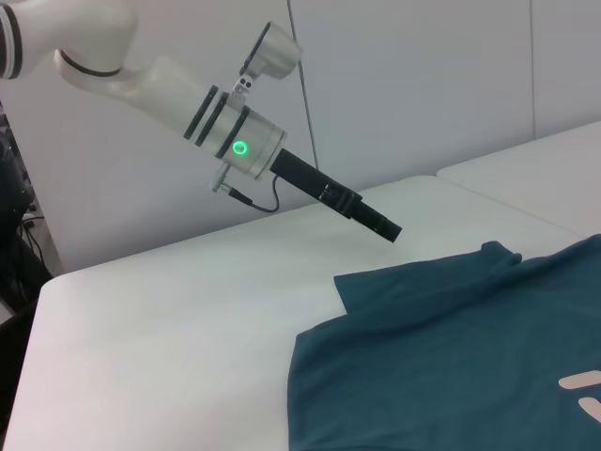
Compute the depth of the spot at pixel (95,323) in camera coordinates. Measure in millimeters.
Looks like 624 mm.

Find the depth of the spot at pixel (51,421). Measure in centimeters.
47.4 cm.

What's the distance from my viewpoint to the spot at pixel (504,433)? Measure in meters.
It's roughly 0.372 m from the lens.

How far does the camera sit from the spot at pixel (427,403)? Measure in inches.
The depth is 16.2 in.

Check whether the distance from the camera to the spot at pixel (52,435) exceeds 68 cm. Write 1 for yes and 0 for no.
0

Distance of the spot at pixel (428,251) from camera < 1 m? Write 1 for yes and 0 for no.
1

